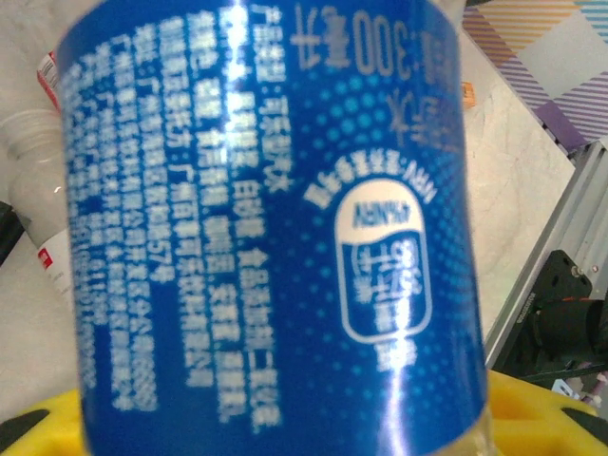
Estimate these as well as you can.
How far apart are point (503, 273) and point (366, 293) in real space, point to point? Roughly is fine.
Around 43 cm
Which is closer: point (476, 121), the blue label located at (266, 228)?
The blue label located at (266, 228)
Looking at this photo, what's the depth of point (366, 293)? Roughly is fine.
Around 5 cm
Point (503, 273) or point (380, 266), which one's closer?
Point (380, 266)
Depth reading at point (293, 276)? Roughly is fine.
Around 5 cm
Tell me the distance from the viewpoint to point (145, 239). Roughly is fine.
Around 5 cm
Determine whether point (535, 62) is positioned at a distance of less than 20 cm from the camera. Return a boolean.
False
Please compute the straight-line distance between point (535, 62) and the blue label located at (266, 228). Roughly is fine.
Around 64 cm
